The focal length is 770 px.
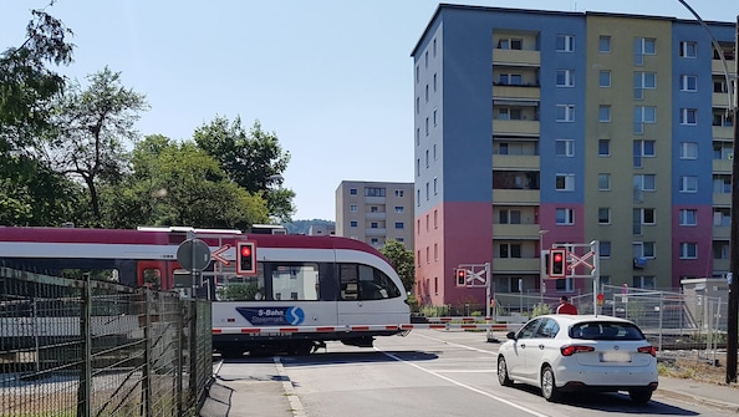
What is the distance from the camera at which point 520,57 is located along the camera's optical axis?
5703cm

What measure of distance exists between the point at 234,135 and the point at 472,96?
23251 mm

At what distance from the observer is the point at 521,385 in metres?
16.0

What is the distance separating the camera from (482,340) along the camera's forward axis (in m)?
31.7

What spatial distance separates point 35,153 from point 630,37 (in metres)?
43.9

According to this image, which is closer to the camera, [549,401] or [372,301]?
[549,401]

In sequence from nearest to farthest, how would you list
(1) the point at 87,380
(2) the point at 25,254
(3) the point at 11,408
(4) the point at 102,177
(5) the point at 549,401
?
(3) the point at 11,408
(1) the point at 87,380
(5) the point at 549,401
(2) the point at 25,254
(4) the point at 102,177

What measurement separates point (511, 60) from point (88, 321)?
55.4 metres

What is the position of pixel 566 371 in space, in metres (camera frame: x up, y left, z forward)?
(-2.70, -3.26, 12.71)

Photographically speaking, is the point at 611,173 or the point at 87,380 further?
the point at 611,173

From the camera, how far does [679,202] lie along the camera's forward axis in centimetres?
5872

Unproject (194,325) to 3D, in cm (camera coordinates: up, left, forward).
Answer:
(-170, 254, 1119)

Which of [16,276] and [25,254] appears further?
[25,254]

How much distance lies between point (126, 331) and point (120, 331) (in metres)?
0.28

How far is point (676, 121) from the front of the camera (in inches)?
2318

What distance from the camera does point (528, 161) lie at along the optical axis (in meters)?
57.3

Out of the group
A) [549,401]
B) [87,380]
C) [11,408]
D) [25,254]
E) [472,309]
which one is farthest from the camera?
[472,309]

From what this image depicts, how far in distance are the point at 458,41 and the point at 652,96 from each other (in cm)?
1572

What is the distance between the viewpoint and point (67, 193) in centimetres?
3352

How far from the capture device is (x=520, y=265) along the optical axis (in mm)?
57144

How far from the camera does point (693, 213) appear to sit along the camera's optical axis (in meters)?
59.0

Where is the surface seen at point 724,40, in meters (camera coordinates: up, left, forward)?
(13.21, -27.94, 60.39)

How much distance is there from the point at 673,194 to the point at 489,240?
15.0m
